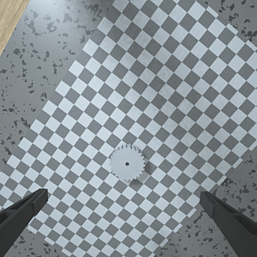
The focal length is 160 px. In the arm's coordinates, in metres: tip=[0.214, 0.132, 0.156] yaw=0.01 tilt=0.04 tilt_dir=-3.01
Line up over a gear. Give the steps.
Gear: pixel (129, 157)
Going straight down, the gripper lands at: (128, 148)
Offset right in the picture ≈ 0.001 m
Offset up in the picture ≈ -0.013 m
Picture right, in the arm's axes = (cos(yaw), sin(yaw)) = (cos(0.01), sin(0.01)) = (1.000, 0.010)
Picture up, in the arm's axes = (-sin(yaw), cos(yaw)) = (-0.010, 1.000)
Move = offset right * picture right + offset up * picture up = 0.001 * (1.000, 0.010) + (-0.013) * (-0.010, 1.000) = (0.001, -0.013) m
Target = tip + move = (0.214, 0.132) + (0.001, -0.013) = (0.215, 0.119) m
Length of the move = sqrt(0.001^2 + (-0.013)^2) = 0.013 m
Lined up already (within 0.02 m)? 0.013 < 0.02, so yes
